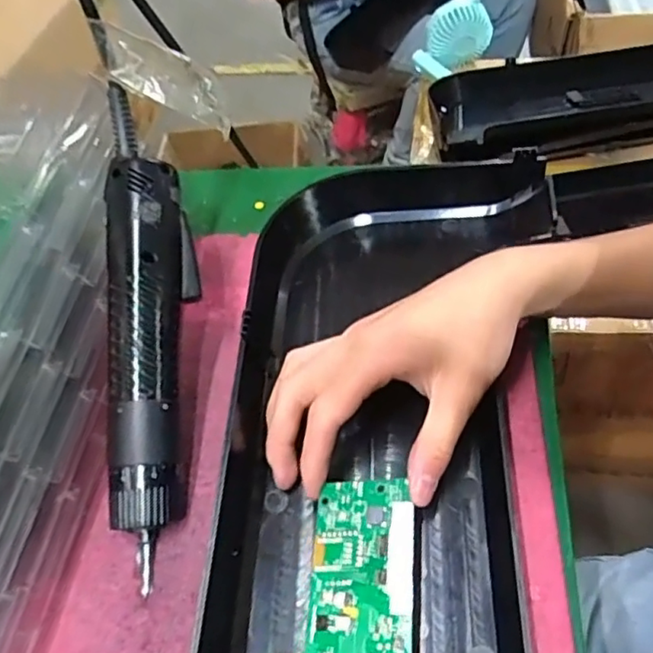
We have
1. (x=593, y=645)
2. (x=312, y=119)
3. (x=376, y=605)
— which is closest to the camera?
(x=376, y=605)

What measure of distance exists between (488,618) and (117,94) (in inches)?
13.26

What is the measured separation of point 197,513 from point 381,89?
125.4cm

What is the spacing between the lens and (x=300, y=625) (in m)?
0.29

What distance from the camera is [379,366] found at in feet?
0.96

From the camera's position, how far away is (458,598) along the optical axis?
0.28 meters

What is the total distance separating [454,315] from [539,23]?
106.1cm

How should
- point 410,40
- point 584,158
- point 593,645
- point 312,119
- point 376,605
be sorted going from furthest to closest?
1. point 312,119
2. point 410,40
3. point 584,158
4. point 593,645
5. point 376,605

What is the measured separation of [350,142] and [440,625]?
55.89 inches

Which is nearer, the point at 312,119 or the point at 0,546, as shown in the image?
the point at 0,546

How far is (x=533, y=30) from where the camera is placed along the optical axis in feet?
3.83

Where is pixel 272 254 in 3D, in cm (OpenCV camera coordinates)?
(-3.0, -4.5, 39.6)

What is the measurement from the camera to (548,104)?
78.5cm

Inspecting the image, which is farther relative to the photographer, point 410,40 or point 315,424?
point 410,40

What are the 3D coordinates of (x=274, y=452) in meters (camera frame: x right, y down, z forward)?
(-0.023, 0.065, 0.325)

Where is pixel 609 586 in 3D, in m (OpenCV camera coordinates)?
(0.219, 0.201, 0.435)

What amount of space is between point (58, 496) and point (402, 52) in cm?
106.4

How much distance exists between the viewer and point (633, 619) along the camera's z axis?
401 mm

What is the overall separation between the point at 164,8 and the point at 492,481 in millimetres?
2644

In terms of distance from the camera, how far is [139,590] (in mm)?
328

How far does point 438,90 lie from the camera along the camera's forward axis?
0.82 metres

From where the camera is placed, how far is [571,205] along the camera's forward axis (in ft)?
2.47
